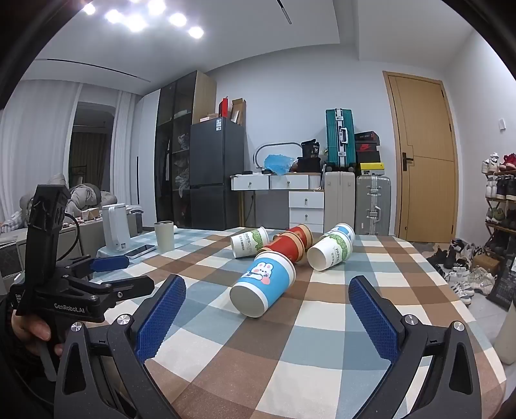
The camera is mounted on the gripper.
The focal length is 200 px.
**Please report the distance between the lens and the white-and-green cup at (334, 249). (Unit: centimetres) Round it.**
It's about 40 centimetres away.

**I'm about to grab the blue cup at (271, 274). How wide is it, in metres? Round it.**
Best guess: 0.06 metres.

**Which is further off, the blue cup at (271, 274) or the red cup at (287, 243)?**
It's the red cup.

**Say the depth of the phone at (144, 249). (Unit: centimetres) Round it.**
83 centimetres from the camera.

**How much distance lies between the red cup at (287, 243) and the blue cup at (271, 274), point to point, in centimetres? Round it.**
Just about 15 centimetres.

